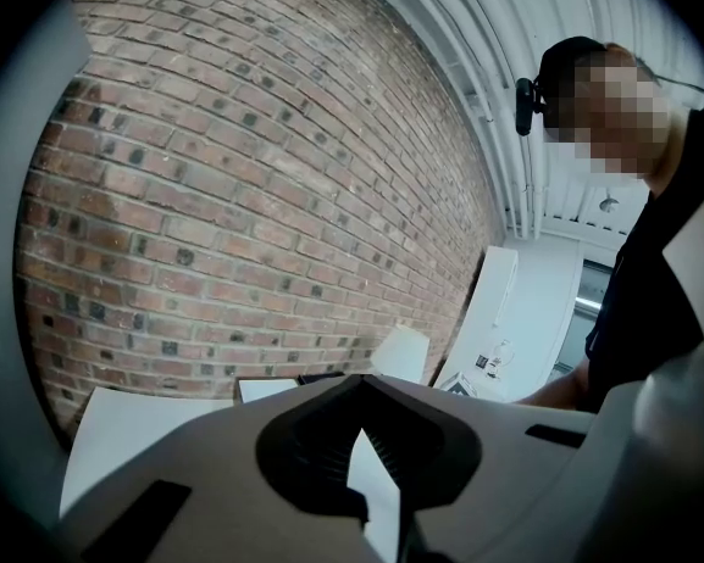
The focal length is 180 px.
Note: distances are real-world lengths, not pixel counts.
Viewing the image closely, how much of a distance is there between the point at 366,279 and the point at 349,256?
0.13m

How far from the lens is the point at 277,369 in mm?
555

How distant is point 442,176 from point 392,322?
821 mm

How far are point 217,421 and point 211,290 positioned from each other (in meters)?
0.45

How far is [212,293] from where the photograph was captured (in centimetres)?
39.2

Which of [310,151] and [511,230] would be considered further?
[511,230]

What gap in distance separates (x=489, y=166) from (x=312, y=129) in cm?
176.5

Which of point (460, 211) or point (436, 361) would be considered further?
point (436, 361)

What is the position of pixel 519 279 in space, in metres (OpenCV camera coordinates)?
(2.265, -0.025, 1.947)

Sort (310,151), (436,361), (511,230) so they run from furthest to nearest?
(511,230), (436,361), (310,151)

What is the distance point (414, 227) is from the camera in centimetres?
79.1

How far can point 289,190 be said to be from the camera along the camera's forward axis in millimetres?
441

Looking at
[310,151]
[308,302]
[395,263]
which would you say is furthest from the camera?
[395,263]

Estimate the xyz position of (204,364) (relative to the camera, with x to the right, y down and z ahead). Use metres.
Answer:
(-0.410, 0.230, 0.405)

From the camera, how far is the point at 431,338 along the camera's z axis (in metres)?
1.26

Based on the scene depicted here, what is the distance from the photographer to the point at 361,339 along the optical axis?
77.0cm

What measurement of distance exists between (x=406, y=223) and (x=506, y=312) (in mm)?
2269

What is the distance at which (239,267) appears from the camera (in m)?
0.42

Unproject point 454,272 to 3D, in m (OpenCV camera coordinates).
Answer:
(0.739, -0.067, 1.210)

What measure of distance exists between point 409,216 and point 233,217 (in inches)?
26.07

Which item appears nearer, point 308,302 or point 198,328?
point 198,328

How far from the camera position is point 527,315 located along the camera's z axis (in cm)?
177.5

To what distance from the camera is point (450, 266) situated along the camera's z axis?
114.1 centimetres
